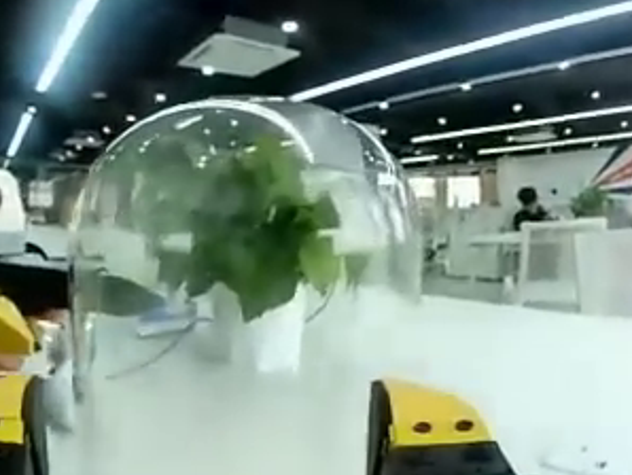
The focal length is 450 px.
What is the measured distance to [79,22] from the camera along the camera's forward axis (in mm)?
3173

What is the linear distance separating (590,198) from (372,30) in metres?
2.419

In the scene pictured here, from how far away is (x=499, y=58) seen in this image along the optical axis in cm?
412.1

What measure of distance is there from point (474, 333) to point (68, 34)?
410.6 centimetres

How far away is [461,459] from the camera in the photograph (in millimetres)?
78

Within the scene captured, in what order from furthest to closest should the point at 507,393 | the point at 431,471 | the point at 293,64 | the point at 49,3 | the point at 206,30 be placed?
the point at 293,64, the point at 206,30, the point at 49,3, the point at 507,393, the point at 431,471

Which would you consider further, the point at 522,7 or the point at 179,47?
the point at 179,47

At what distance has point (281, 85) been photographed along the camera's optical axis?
483.1 cm

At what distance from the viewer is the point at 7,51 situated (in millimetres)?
3487

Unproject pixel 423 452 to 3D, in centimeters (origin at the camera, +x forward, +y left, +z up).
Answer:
(8.2, -2.3, -4.3)

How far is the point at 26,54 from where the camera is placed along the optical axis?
3.591 metres

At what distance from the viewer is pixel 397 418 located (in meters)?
0.094

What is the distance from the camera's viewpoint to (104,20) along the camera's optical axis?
330.3cm

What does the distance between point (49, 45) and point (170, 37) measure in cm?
125.5

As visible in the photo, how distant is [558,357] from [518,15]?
146.65 inches

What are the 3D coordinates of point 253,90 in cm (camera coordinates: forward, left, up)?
(488.1, 68.3, 167.3)

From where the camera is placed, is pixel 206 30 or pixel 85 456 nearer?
pixel 85 456

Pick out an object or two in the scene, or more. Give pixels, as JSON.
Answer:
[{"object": "potted plant", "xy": [255, 251]}]
